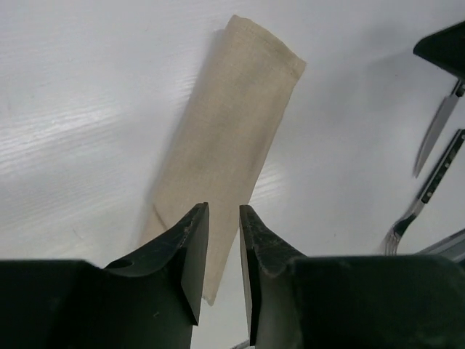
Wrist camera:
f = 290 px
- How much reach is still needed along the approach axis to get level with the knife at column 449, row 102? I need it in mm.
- Around 227 mm.
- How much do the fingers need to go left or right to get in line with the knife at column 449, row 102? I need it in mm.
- Right: 288 mm.
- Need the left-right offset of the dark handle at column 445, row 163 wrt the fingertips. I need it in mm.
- Right: 286 mm.
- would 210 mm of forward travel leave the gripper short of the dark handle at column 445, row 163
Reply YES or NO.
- NO.
